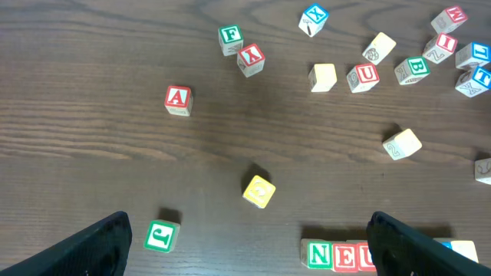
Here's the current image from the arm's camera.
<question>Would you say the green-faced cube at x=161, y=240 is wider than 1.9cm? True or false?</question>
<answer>True.</answer>
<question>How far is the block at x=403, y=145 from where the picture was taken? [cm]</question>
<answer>Approx. 33.5cm.</answer>
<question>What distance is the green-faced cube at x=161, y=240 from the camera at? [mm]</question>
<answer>Approx. 283mm.</answer>
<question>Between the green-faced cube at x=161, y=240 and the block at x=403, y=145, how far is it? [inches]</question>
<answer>Approx. 13.0in.</answer>
